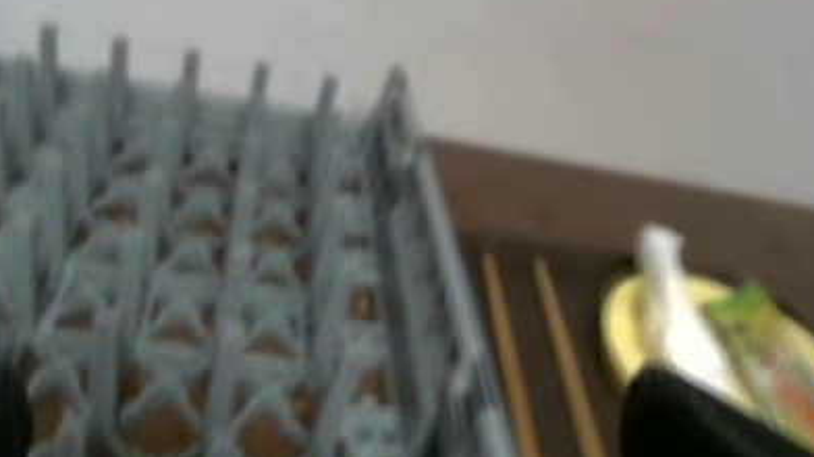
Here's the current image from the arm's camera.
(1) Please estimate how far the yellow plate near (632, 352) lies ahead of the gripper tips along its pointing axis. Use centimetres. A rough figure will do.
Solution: Approx. 28 centimetres.
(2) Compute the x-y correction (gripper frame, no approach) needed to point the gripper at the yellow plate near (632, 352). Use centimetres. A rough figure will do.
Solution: The gripper should go 21 centimetres to the right and 24 centimetres down.
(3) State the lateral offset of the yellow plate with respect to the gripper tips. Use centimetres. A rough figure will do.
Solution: About 21 centimetres to the right.
